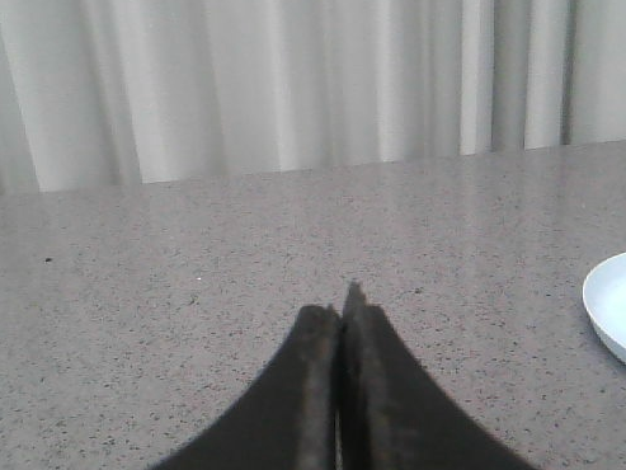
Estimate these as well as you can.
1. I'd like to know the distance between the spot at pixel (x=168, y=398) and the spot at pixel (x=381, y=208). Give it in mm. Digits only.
330
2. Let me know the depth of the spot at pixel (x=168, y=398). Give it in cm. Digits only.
40.4
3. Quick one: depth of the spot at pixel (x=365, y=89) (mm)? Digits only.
771
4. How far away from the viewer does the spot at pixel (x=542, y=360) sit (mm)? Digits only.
400
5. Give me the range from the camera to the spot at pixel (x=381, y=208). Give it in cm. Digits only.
65.9
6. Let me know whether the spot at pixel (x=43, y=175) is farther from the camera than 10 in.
yes
